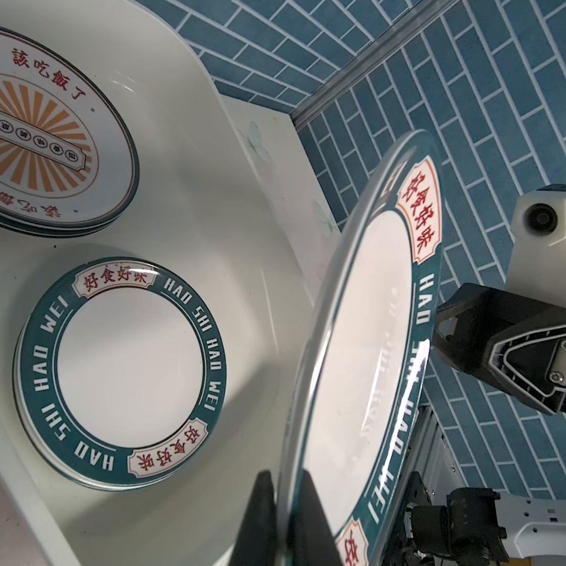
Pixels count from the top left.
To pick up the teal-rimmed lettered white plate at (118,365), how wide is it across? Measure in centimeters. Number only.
17.8
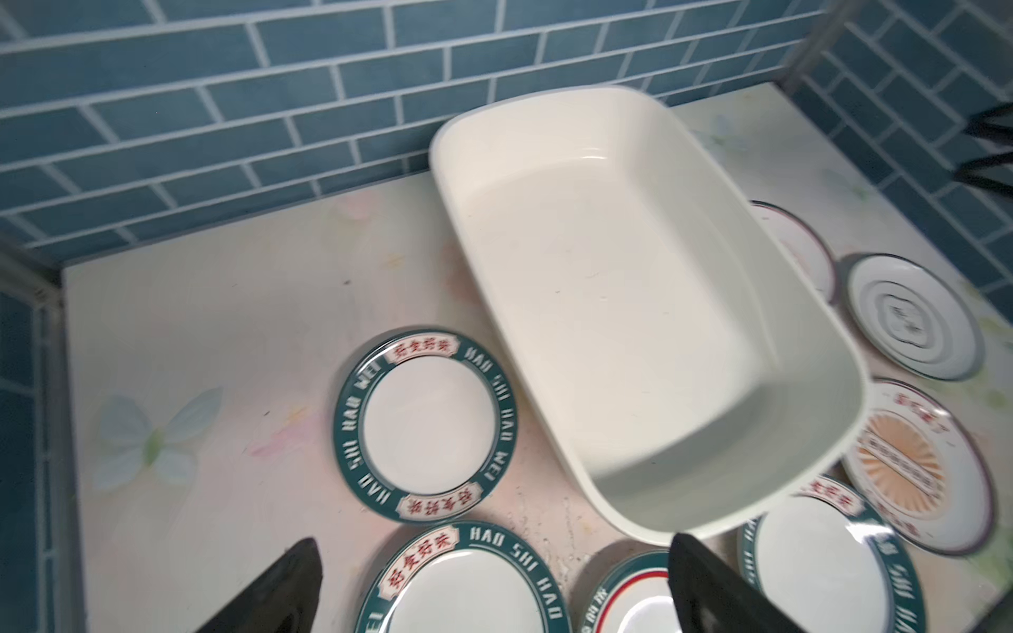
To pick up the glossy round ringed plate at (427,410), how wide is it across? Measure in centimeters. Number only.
17.8
